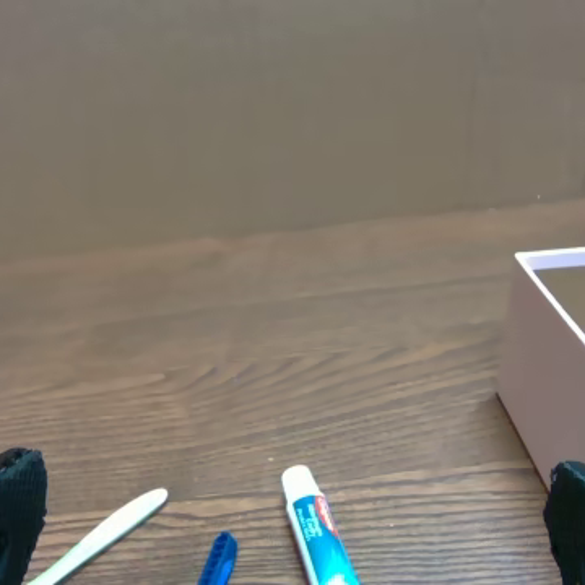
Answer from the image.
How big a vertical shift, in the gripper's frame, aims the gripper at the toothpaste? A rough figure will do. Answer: Nudge it 139 mm down.
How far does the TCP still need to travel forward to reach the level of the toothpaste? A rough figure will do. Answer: About 92 mm.
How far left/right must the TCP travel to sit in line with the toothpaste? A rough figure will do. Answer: Probably 14 mm right.
